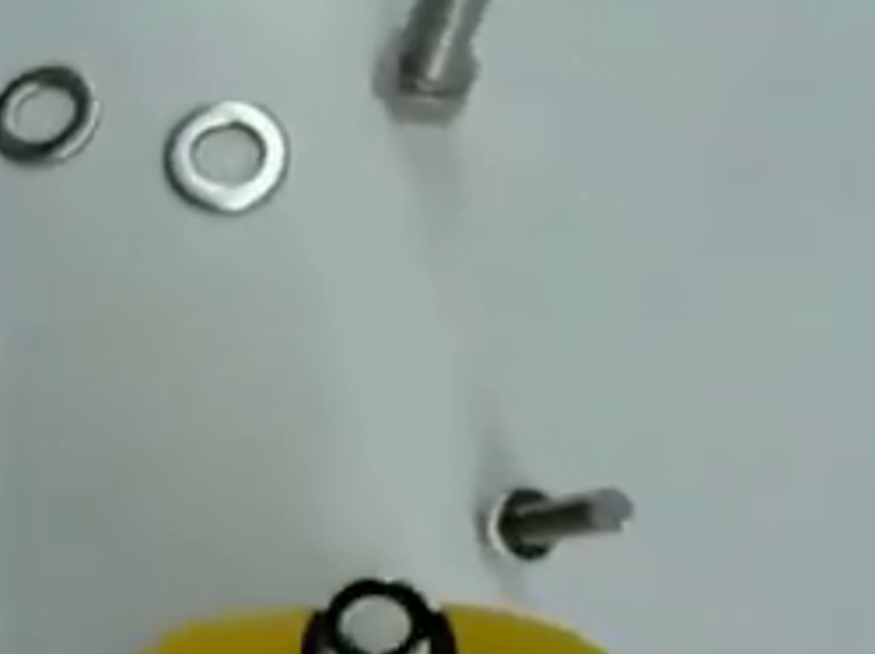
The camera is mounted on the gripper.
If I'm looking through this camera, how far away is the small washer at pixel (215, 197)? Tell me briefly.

The z-distance from the camera to the small washer at pixel (215, 197) is 8.2 in.

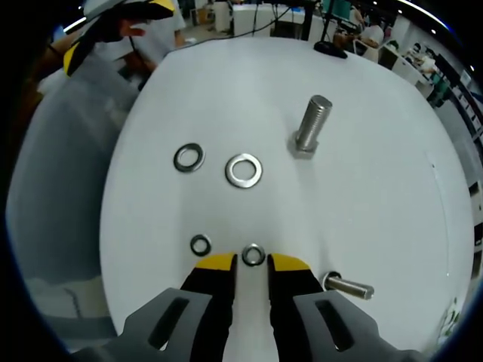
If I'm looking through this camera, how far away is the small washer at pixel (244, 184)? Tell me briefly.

The z-distance from the camera to the small washer at pixel (244, 184) is 5.7 in.

